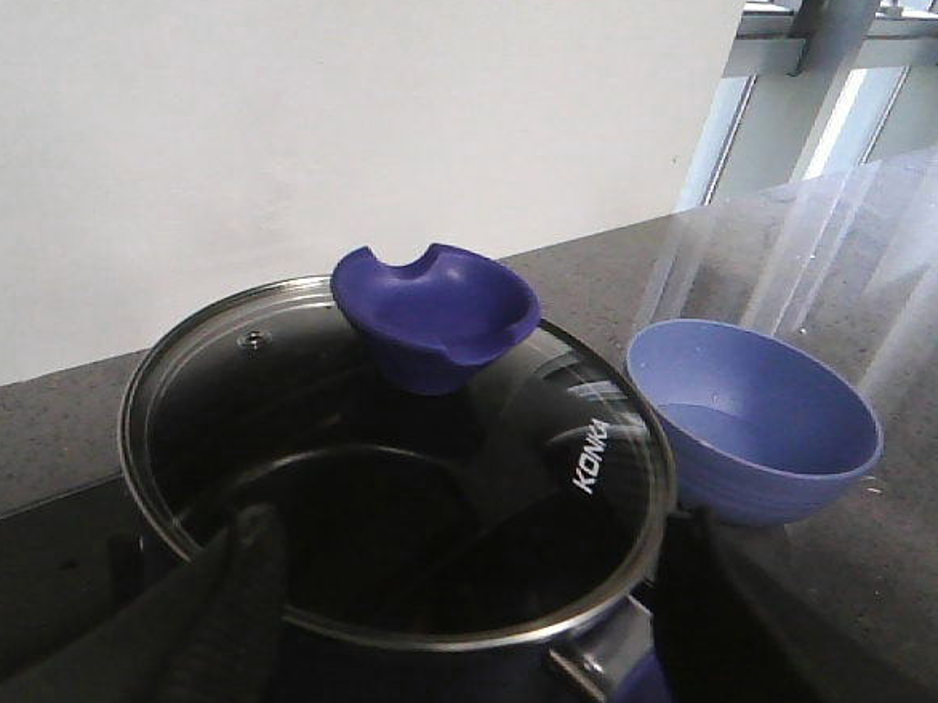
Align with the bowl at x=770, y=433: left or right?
right
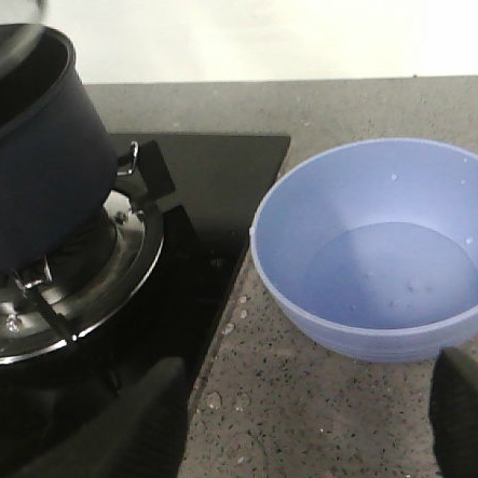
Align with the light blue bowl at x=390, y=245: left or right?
right
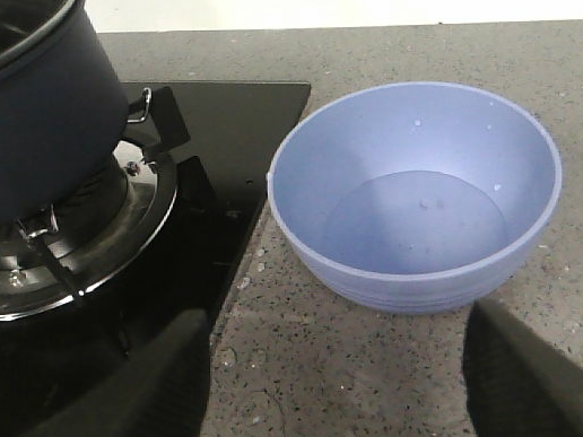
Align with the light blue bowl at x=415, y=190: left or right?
right
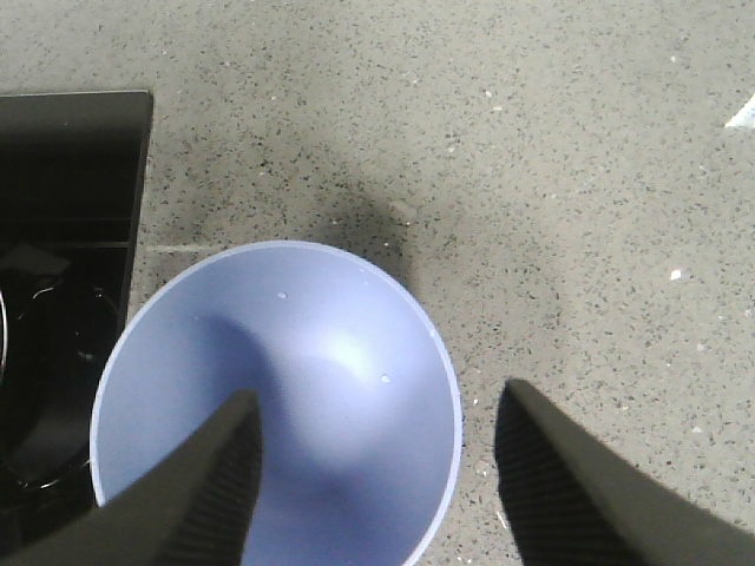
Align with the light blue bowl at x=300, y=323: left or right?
left
